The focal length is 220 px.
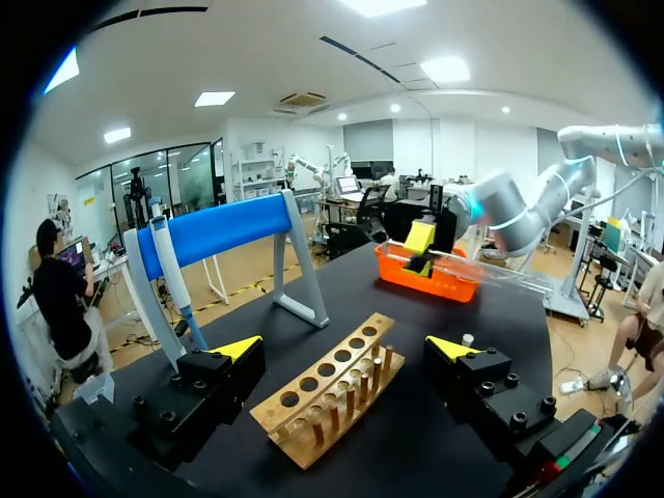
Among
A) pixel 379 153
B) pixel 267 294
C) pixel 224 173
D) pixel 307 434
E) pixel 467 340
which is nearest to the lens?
pixel 307 434

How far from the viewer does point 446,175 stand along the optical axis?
4434 millimetres

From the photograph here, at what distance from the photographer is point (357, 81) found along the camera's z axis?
2.642 m

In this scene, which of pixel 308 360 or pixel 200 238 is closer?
pixel 200 238

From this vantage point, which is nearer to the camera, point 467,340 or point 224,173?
point 467,340

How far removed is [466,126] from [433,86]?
1636 mm

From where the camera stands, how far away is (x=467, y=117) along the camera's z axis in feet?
11.629

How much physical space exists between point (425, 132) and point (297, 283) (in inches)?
212.96

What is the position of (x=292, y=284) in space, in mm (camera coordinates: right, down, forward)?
(-144, 70, 611)

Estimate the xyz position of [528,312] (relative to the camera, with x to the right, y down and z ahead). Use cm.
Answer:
(48.3, 13.7, 41.0)

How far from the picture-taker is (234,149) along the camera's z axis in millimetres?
3847

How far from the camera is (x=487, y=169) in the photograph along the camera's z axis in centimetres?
379.8

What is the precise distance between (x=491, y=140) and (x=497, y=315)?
16.419 feet

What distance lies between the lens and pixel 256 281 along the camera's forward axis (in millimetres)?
2229

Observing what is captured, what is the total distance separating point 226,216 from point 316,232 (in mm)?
3034

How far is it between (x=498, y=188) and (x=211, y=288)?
8.258 ft

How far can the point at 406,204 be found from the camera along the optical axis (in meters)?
0.312

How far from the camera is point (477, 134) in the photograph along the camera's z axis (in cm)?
360.7

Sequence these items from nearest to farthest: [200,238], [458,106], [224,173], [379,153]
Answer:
[200,238] → [458,106] → [224,173] → [379,153]

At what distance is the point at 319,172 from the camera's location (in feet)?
9.016

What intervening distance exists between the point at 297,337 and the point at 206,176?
19.512ft

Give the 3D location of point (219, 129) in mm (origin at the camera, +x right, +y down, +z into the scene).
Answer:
(-2920, -3099, 3922)
